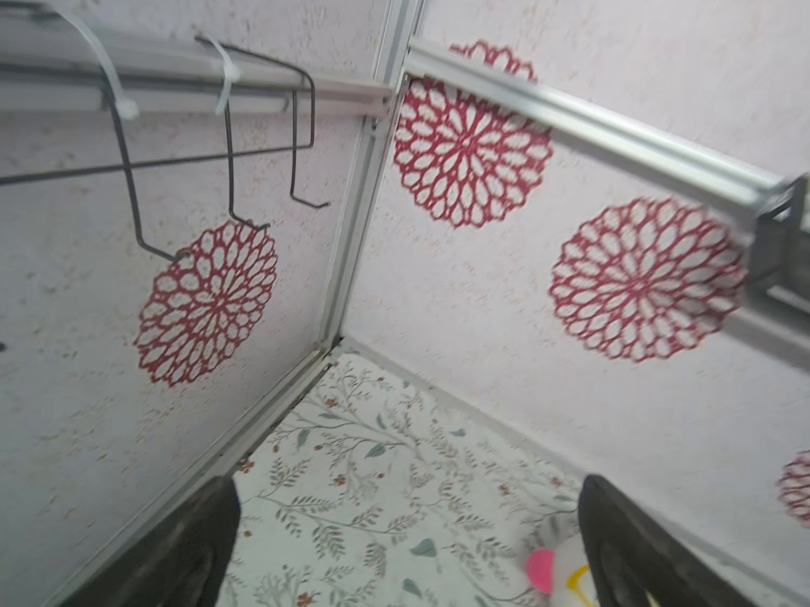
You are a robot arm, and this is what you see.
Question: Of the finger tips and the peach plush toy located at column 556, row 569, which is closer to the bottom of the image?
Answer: The peach plush toy located at column 556, row 569

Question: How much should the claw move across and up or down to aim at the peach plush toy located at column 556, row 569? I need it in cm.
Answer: Right 14.3 cm, down 31.3 cm

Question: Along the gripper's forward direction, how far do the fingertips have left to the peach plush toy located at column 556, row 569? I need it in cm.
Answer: 14.2 cm

